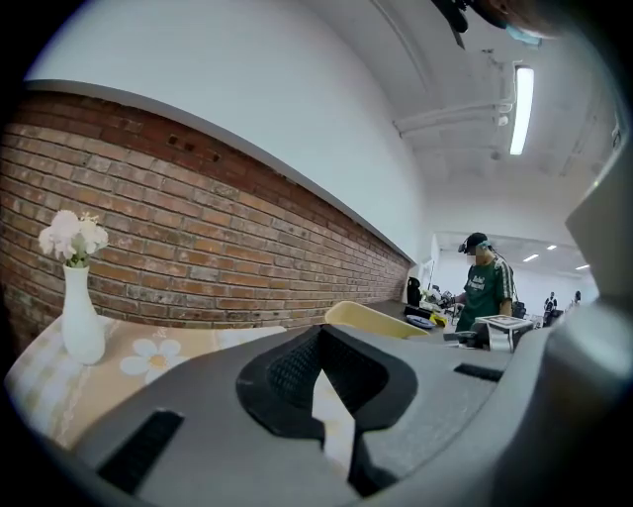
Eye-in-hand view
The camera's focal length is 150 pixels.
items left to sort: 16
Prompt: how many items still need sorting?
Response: 16 items

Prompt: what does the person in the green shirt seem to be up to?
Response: they seem to be standing at a table and working with something on it.

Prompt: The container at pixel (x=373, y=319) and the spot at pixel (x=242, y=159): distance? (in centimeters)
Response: 76.5 cm

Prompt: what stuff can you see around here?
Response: white vase with flowers, brick wall, floral tablecloth, yellow tray, person in green

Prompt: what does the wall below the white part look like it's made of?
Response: it looks like it's made of reddish-brown bricks.

